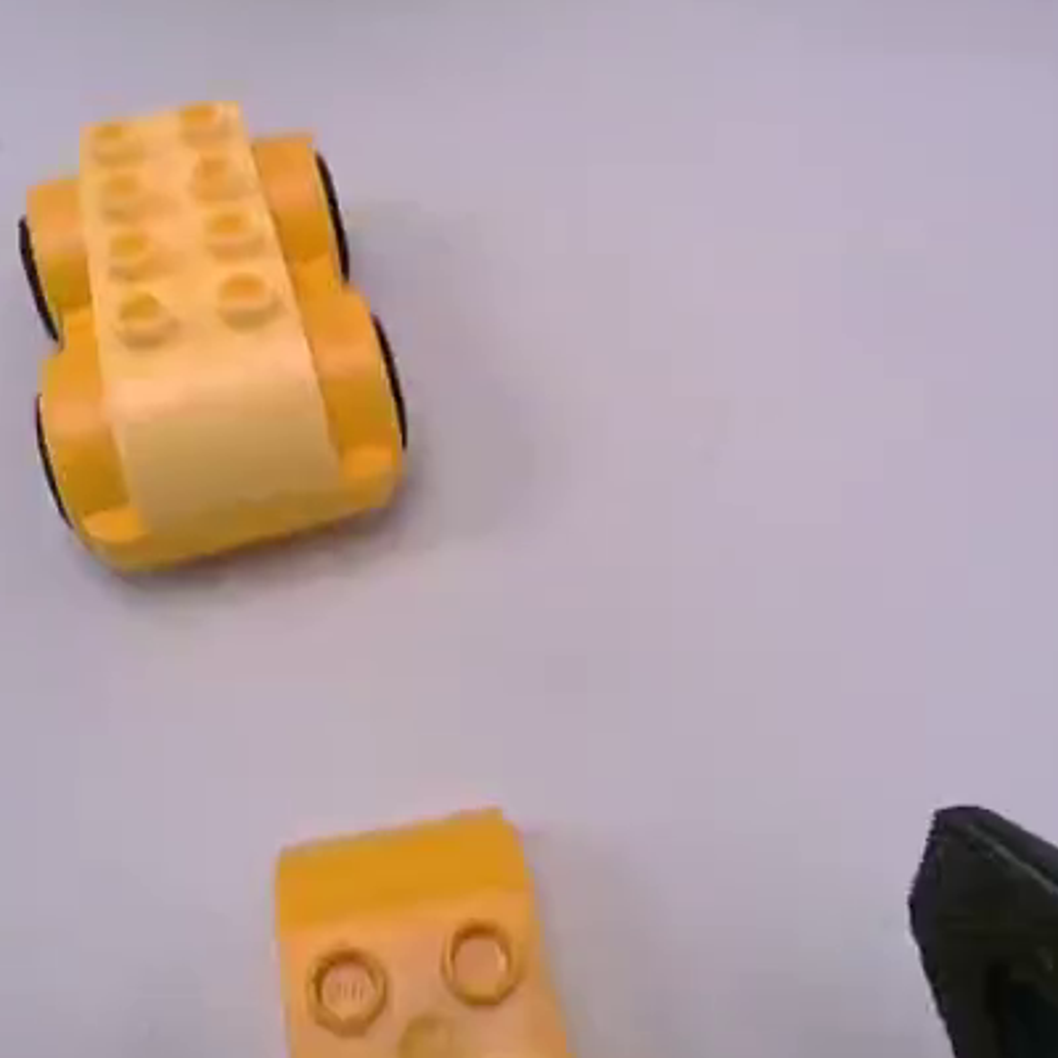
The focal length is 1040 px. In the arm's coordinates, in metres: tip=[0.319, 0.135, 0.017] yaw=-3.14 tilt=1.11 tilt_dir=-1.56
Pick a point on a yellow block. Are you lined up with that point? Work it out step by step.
Yellow block: at (421, 1009)
Spot straight below the gripper: (436, 972)
Error right in the picture ≈ -0.002 m
Error up in the picture ≈ -0.004 m
Picture right, in the arm's axes = (cos(yaw), sin(yaw)) = (cos(-3.14), sin(-3.14)) = (-1.000, -0.002)
Picture up, in the arm's axes = (-sin(yaw), cos(yaw)) = (0.002, -1.000)
Move = error right * picture right + error up * picture up = -0.002 * (-1.000, -0.002) + (-0.004) * (0.002, -1.000) = (0.002, 0.004) m
Target = tip + move = (0.319, 0.135) + (0.002, 0.004) = (0.321, 0.139) m
Distance to move = sqrt(0.002^2 + 0.004^2) = 0.004 m
Lined up (within 0.02 m)? 0.004 < 0.02, so yes
